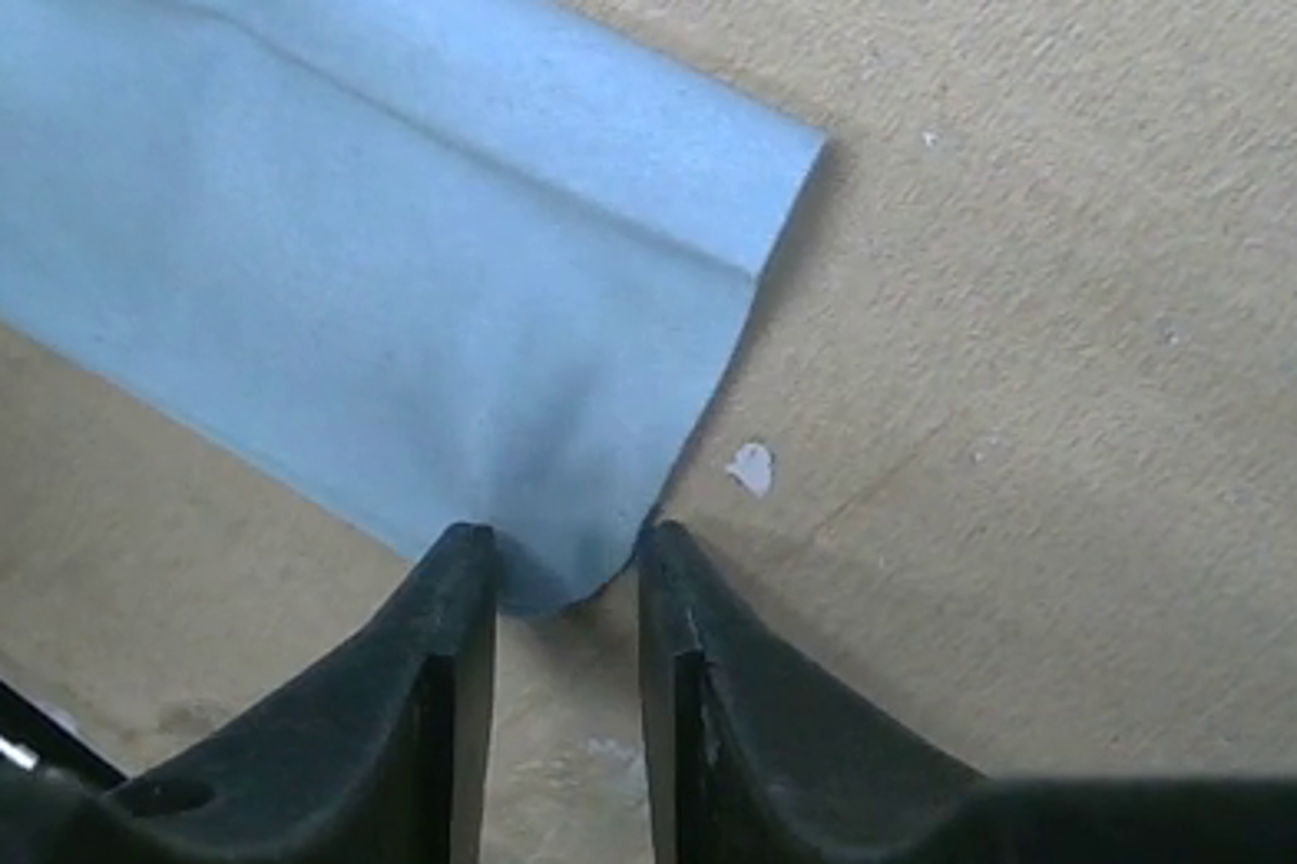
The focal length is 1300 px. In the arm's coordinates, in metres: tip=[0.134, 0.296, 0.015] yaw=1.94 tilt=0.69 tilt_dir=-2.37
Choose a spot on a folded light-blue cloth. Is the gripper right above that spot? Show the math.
Folded light-blue cloth: at (259, 200)
Spot straight below the gripper: (581, 538)
Gap right in the image ~ -0.040 m
Gap up in the image ~ 0.039 m
Image right, in the arm's axes = (cos(yaw), sin(yaw)) = (cos(1.94), sin(1.94)) = (-0.361, 0.933)
Image up, in the arm's axes = (-sin(yaw), cos(yaw)) = (-0.933, -0.361)
Move = gap right * image right + gap up * image up = -0.040 * (-0.361, 0.933) + 0.039 * (-0.933, -0.361) = (-0.022, -0.051) m
Target = tip + move = (0.134, 0.296) + (-0.022, -0.051) = (0.112, 0.245) m
Length of the move = sqrt((-0.022)**2 + (-0.051)**2) = 0.056 m
Lined up (within 0.02 m)? 0.056 >= 0.02, so no
